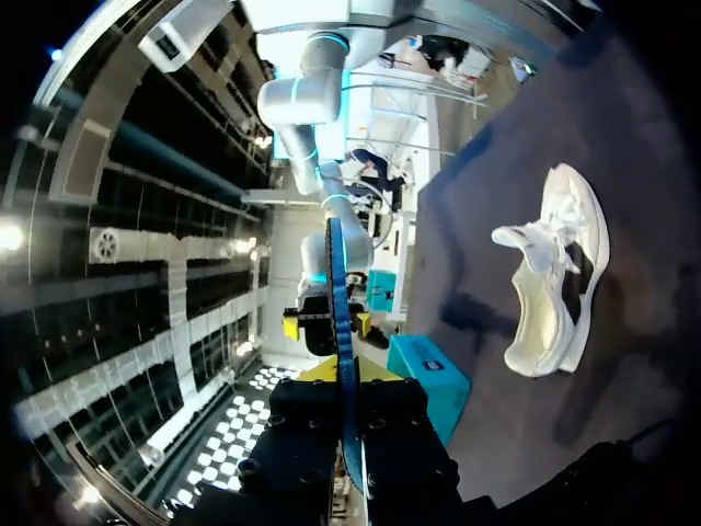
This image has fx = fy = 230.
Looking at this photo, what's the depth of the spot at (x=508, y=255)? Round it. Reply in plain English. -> 39 cm from the camera.
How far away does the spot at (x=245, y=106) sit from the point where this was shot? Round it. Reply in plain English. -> Approximately 465 cm.
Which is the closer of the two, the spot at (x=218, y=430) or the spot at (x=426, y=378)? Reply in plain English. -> The spot at (x=426, y=378) is in front.
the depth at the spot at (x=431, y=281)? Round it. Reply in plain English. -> Roughly 84 cm.
